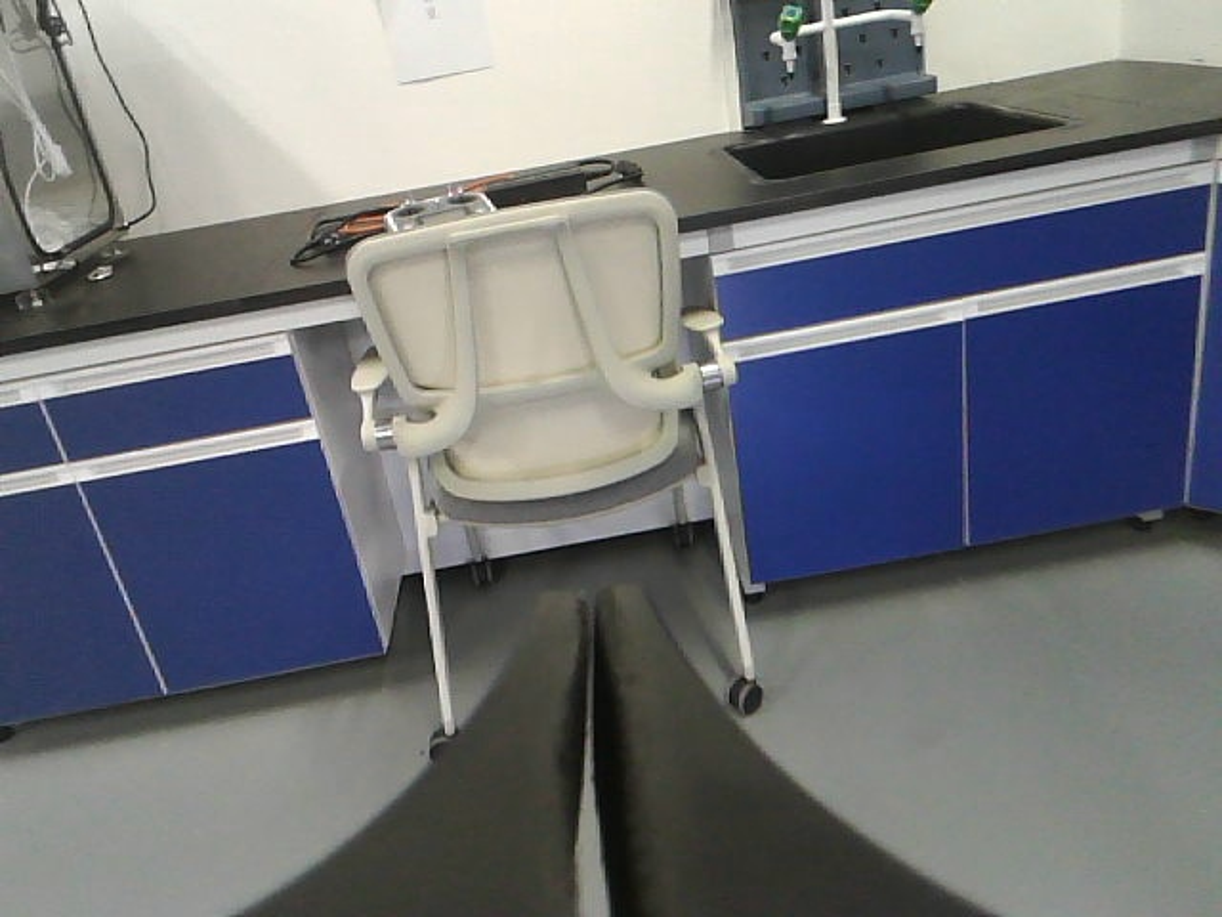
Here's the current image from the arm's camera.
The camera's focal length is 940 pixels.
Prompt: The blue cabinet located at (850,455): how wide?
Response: Approx. 38 cm

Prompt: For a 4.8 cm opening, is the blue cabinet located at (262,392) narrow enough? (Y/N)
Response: N

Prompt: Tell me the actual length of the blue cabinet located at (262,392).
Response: Approx. 37 cm

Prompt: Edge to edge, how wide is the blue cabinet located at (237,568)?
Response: Approx. 37 cm

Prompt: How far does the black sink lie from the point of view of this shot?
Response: Approx. 183 cm

